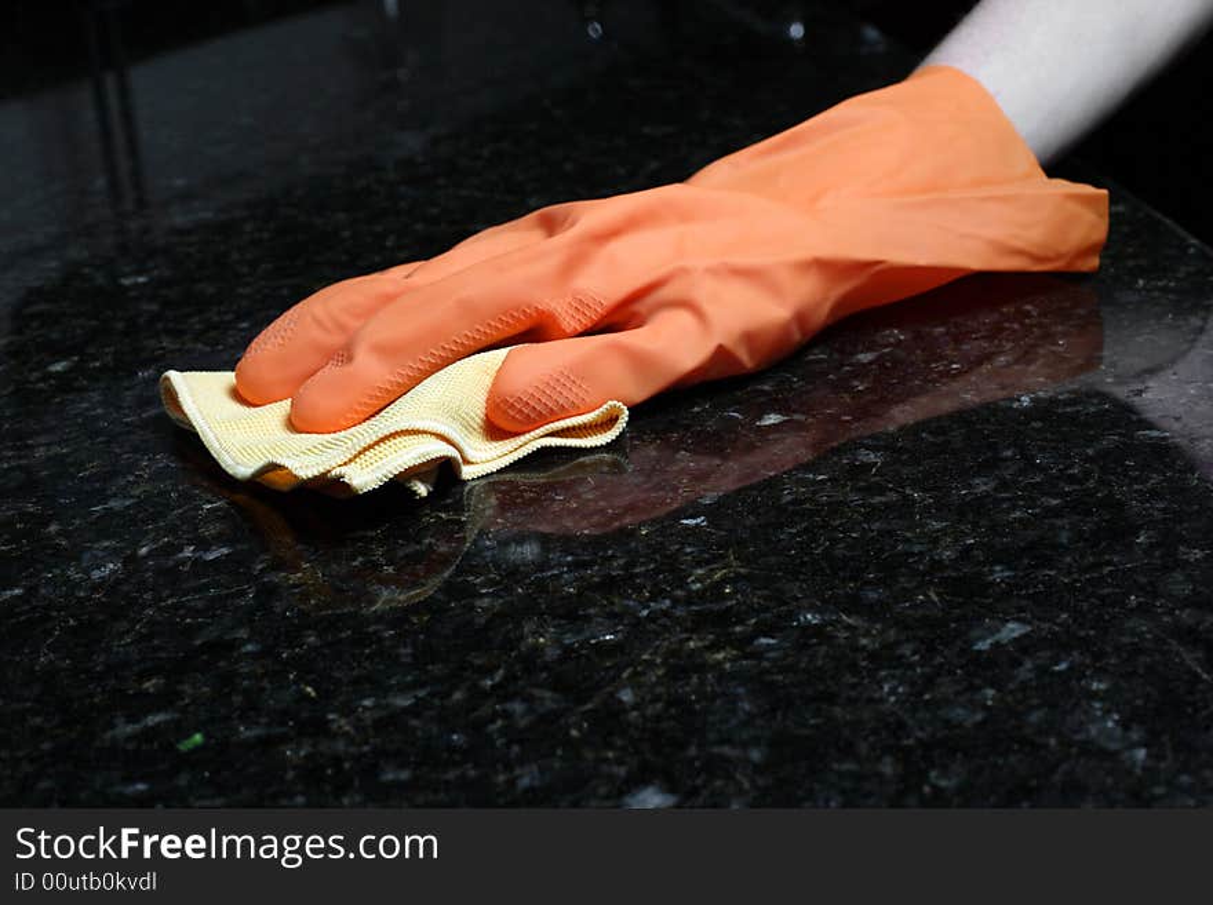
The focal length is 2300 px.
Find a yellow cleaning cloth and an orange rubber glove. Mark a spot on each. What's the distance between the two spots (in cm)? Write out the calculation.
Yellow cleaning cloth: pixel (379, 435), depth: about 67.6 cm
Orange rubber glove: pixel (691, 266), depth: about 73.7 cm
Offset across the image: about 10.9 cm
Depth offset = 73.7 - 67.6 = 6.1 cm
Straight-line distance = sqrt(offset across the image^2 + depth offset^2) = sqrt(10.9^2 + 6.1^2) = 12.5 cm
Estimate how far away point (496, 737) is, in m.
0.58
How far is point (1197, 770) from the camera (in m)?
0.56
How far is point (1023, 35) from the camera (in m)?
0.84
